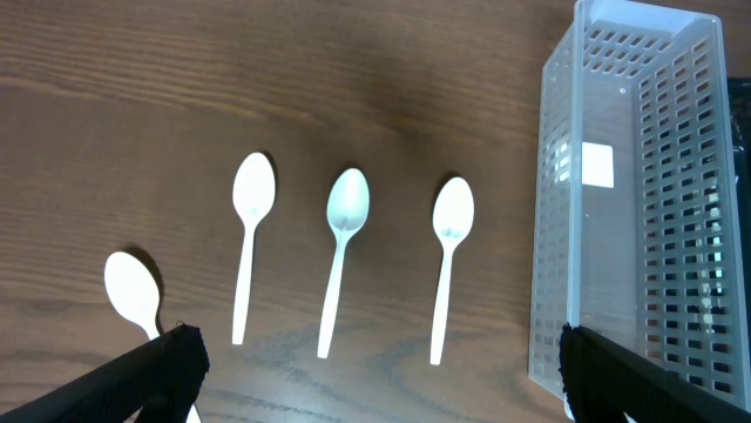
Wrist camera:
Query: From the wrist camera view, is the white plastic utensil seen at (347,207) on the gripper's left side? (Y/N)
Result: Y
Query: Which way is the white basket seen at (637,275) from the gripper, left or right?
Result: right
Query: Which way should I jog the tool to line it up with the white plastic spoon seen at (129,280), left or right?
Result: left
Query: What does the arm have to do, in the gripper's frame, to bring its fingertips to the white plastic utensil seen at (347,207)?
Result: left by 27 mm; down by 76 mm; forward by 241 mm
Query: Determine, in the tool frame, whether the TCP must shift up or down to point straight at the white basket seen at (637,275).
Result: down
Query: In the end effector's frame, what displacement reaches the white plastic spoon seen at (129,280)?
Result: left by 211 mm; down by 121 mm; forward by 191 mm
